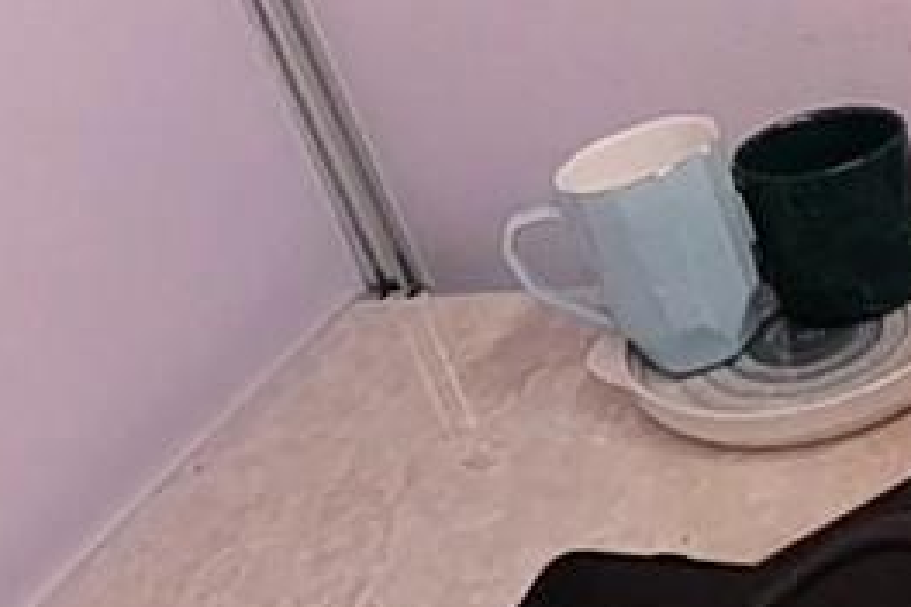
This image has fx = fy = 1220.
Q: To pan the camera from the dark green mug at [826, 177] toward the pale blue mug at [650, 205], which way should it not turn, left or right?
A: right
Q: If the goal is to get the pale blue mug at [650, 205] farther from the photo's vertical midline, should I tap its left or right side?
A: left
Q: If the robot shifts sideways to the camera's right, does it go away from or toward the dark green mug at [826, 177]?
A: toward
